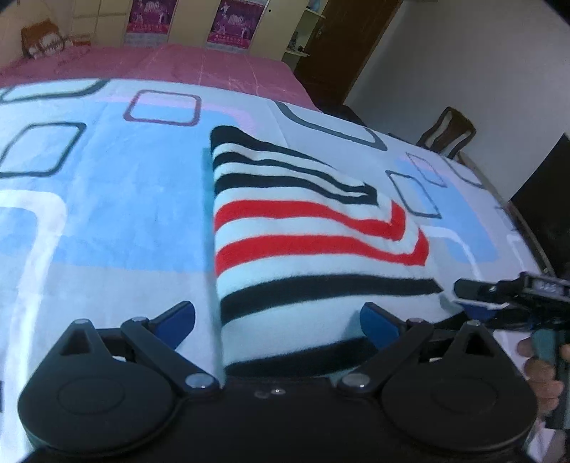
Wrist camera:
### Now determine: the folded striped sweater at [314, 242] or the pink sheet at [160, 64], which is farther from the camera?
pink sheet

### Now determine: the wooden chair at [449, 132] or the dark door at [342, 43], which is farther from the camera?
dark door

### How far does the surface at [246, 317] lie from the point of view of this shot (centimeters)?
14.9

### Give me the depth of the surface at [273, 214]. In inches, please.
7.6

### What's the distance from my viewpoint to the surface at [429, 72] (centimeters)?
187.1

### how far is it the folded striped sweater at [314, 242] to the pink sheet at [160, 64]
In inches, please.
52.0

